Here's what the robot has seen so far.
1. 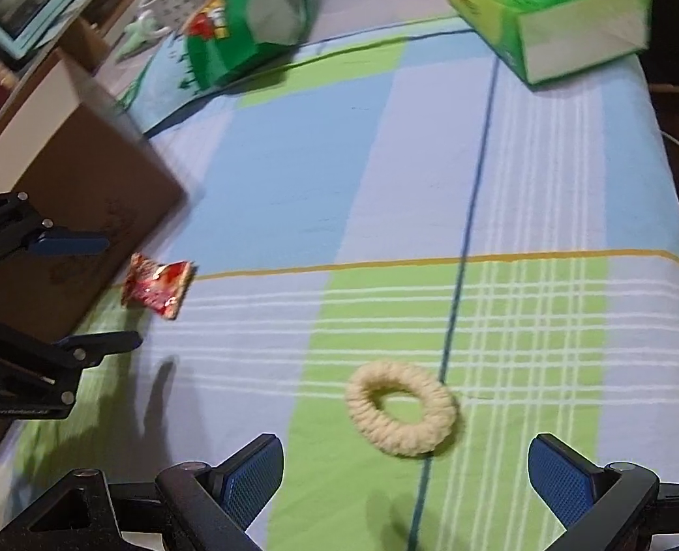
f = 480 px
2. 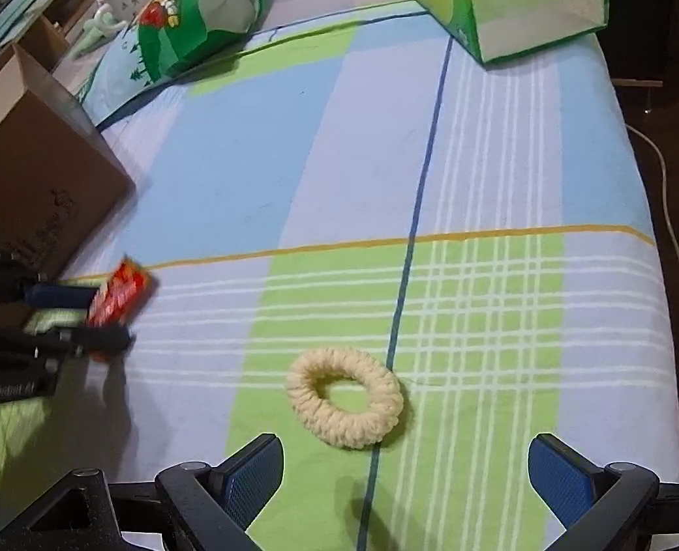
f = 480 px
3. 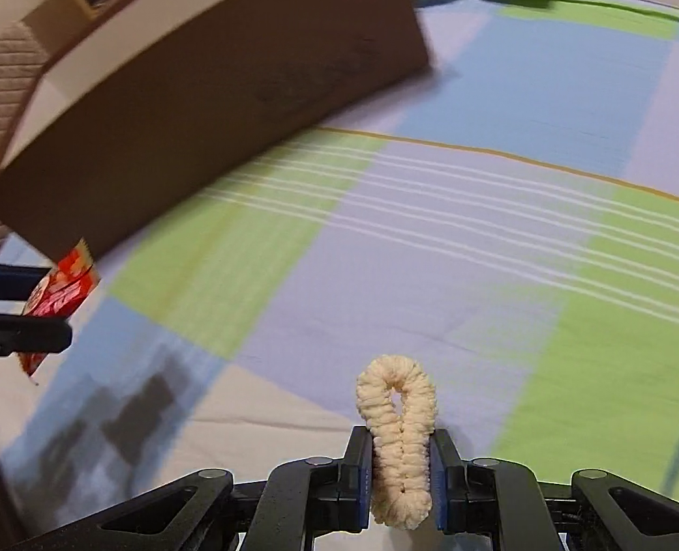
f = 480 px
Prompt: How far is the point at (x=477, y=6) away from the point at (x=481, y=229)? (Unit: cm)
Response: 25.2 cm

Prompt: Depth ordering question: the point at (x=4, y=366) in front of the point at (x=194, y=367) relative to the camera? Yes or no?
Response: no

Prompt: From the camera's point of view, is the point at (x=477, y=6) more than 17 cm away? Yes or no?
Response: yes

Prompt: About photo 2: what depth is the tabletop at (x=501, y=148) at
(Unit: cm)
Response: 23.9 cm

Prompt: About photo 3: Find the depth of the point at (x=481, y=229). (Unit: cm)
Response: 24.4 cm

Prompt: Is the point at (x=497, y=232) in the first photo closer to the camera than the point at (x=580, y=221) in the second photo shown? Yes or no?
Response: no

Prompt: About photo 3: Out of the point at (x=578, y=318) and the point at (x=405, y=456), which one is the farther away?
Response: the point at (x=578, y=318)

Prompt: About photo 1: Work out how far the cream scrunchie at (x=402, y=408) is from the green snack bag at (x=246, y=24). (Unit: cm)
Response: 32.6 cm

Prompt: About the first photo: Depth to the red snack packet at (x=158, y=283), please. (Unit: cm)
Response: 32.5 cm

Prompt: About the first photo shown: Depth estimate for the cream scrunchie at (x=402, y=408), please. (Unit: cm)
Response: 21.9 cm

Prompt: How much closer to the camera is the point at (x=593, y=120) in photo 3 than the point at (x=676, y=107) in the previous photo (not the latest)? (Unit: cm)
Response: 74.6 cm

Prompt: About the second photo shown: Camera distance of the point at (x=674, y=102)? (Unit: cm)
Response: 101.2 cm

